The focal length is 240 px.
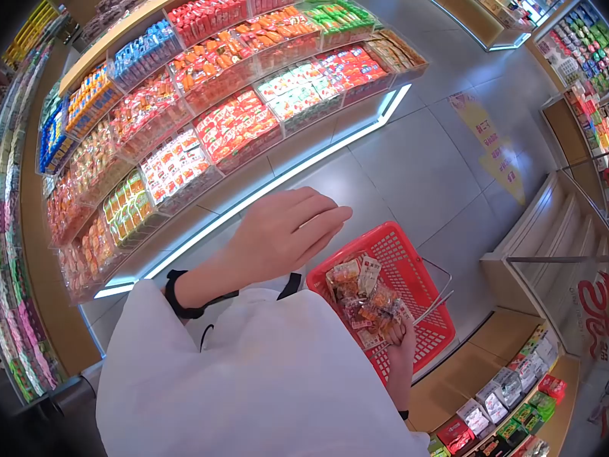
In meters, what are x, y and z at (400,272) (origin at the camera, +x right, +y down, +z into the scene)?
(0.339, 0.156, 0.769)

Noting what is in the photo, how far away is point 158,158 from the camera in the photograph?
74.3 cm

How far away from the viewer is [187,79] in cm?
59.1

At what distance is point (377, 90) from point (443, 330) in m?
1.01

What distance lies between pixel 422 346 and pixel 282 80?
1125mm

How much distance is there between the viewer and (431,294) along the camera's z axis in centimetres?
64.5

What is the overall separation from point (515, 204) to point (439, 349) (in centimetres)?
208.0

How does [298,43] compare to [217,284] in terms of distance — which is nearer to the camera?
[217,284]

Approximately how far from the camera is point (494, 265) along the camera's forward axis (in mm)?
1305

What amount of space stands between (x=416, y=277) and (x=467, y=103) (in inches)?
82.51

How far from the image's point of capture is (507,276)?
121.0cm

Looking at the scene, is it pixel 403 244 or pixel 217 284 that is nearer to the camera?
pixel 217 284

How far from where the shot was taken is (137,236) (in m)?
0.77

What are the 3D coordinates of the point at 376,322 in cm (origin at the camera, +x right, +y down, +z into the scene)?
(27.9, 37.2, 83.9)

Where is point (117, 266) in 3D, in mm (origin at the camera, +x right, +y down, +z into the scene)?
(-874, 173, 826)

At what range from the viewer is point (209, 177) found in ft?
2.56

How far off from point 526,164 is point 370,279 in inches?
112.23

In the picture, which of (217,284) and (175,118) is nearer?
(217,284)

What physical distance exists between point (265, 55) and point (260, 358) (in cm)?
86.4

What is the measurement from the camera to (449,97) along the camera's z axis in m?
1.63

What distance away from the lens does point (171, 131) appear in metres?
0.71
